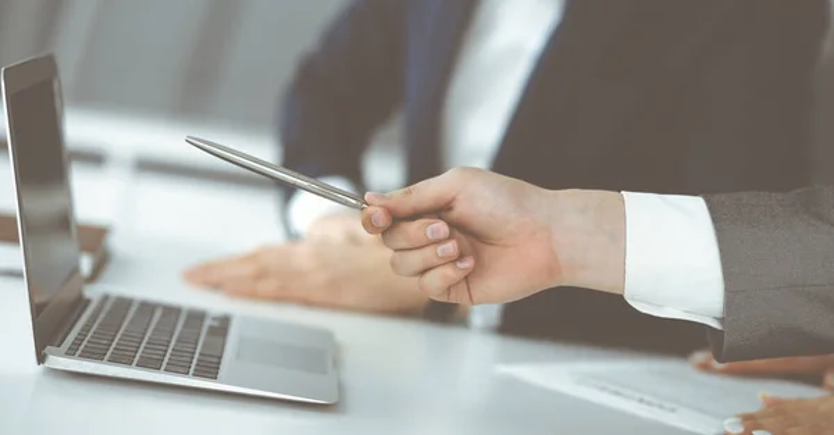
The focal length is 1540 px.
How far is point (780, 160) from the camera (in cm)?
129.1
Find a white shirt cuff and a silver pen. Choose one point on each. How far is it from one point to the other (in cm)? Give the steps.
White shirt cuff: pixel (673, 259), depth ~ 96.3 cm
Silver pen: pixel (280, 173), depth ~ 90.0 cm
Offset in the image plane ~ 24.7 cm
Depth offset = 96.3 - 90.0 = 6.3 cm
Straight-line distance = sqrt(offset in the image plane**2 + depth offset**2) = sqrt(24.7**2 + 6.3**2) = 25.5 cm
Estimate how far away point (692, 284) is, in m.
0.96
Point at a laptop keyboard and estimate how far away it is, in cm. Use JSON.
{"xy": [153, 337], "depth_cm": 98.2}
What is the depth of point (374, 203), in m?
0.94
